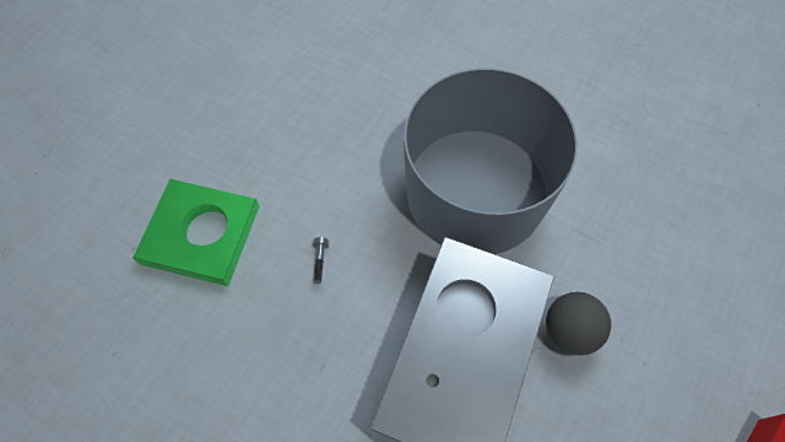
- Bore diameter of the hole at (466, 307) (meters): 0.03
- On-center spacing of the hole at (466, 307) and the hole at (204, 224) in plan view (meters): 0.19
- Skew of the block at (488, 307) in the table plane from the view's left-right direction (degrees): 69
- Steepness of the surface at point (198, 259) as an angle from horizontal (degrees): 0
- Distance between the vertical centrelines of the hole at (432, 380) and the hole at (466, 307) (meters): 0.05
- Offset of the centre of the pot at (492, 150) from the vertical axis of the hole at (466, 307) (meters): 0.11
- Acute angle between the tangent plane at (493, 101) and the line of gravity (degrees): 3
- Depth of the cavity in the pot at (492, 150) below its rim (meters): 0.07
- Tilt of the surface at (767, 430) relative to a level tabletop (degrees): 90
